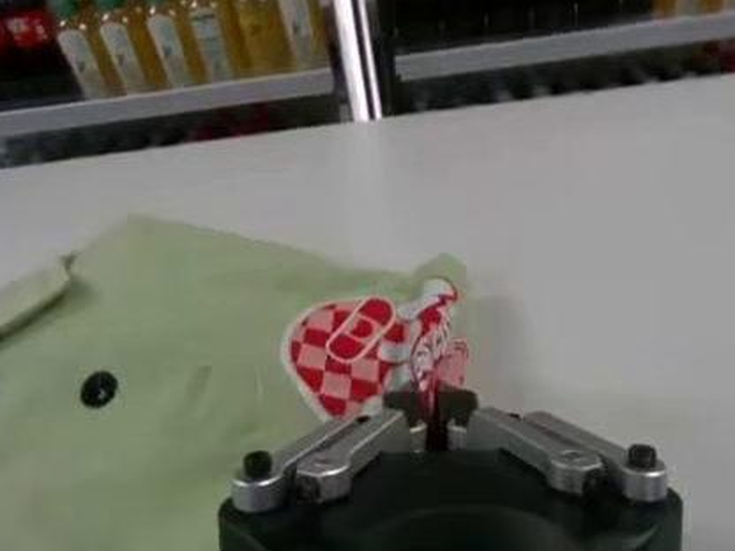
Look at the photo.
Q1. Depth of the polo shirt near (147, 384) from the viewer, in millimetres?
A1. About 272 mm.

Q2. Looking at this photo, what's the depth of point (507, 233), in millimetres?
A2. About 338 mm.

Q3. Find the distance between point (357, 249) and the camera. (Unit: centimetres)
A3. About 35.0 cm.

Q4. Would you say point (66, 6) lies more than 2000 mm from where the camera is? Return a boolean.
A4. False

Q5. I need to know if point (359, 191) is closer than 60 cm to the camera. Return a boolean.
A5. True

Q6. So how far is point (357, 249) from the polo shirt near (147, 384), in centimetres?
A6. About 13.7 cm.

